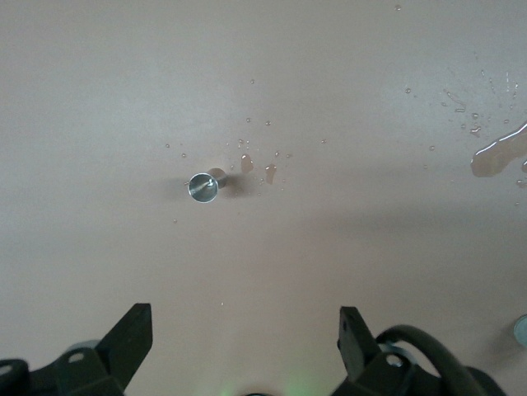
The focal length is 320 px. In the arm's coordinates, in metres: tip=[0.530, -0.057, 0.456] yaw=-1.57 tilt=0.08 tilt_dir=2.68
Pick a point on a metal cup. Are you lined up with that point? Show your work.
Metal cup: at (202, 187)
Spot straight below the gripper: (269, 195)
Error right in the picture ≈ -0.105 m
Error up in the picture ≈ 0.030 m
Picture right, in the arm's axes = (cos(yaw), sin(yaw)) = (cos(-1.57), sin(-1.57)) = (0.001, -1.000)
Picture up, in the arm's axes = (-sin(yaw), cos(yaw)) = (1.000, 0.001)
Move = error right · picture right + error up · picture up = -0.105 · (0.001, -1.000) + 0.030 · (1.000, 0.001) = (0.030, 0.105) m
Goal = tip + move = (0.530, -0.057) + (0.030, 0.105) = (0.560, 0.048) m
Distance to move = √(0.030² + 0.105²) = 0.109 m
Lined up (within 0.02 m)? 0.109 ≥ 0.02, so no
